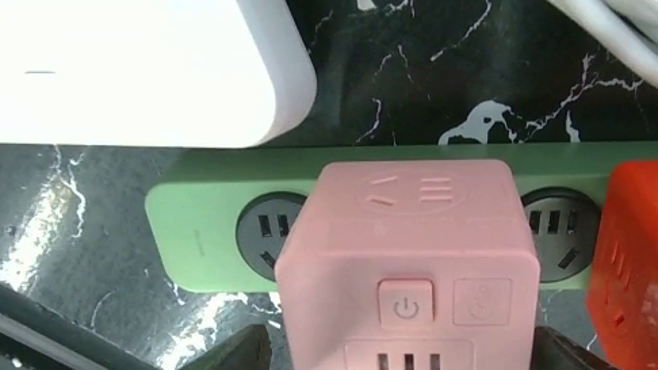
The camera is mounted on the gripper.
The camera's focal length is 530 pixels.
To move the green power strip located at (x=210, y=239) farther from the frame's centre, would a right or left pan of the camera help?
right

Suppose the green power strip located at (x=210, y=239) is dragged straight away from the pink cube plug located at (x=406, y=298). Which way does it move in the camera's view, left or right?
left

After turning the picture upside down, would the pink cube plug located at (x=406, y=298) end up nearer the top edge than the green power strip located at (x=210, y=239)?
yes

